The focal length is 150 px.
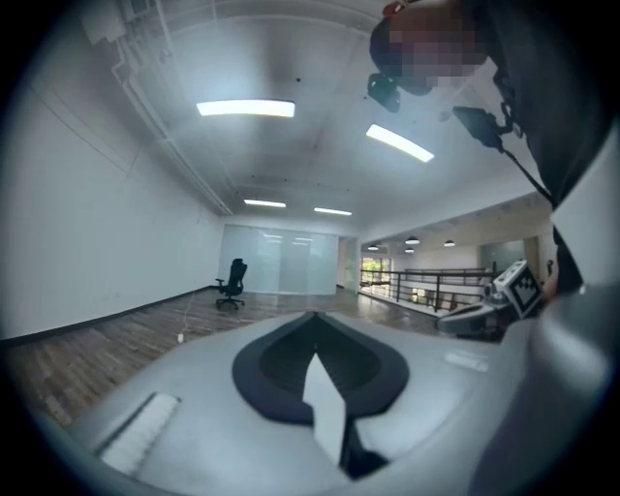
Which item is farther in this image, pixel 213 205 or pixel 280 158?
pixel 213 205

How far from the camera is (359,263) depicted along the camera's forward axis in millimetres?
5313

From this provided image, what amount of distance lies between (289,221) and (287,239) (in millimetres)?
677

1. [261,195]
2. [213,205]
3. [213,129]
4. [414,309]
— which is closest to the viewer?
[213,129]

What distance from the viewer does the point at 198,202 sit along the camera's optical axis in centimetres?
320.5

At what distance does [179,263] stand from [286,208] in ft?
12.27

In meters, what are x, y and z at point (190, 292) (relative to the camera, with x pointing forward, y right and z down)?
(3.103, -3.186, 1.285)

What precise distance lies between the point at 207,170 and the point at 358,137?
12.121 ft

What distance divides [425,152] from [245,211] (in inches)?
203.79

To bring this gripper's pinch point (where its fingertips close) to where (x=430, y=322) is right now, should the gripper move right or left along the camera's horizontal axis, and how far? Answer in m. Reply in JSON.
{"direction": "right", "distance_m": 2.342}

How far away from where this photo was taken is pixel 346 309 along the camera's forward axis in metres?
3.37

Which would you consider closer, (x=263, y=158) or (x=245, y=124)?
(x=245, y=124)

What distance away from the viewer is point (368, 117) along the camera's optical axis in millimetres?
1971

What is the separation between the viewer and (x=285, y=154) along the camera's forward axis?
10.050 feet

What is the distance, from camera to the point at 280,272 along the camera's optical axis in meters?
4.78

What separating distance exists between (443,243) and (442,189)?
277.2 centimetres

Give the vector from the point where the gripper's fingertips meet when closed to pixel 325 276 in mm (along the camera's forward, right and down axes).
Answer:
(4977, 486, 1123)

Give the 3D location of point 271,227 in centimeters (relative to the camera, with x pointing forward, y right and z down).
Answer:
(498.6, -137.8, -57.5)

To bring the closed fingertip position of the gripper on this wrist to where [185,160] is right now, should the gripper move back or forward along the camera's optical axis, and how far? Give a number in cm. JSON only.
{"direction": "forward", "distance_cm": 168.8}

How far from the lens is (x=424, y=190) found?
3.04m

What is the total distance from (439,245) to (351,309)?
4101mm

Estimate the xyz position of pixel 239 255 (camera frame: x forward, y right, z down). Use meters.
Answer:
(4.602, -2.394, 0.395)

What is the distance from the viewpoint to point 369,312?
3.10 meters

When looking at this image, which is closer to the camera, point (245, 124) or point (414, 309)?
point (245, 124)

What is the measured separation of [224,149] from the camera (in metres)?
2.74

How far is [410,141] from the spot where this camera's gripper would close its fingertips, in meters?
2.35

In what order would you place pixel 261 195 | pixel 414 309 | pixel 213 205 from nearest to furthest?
pixel 414 309
pixel 213 205
pixel 261 195
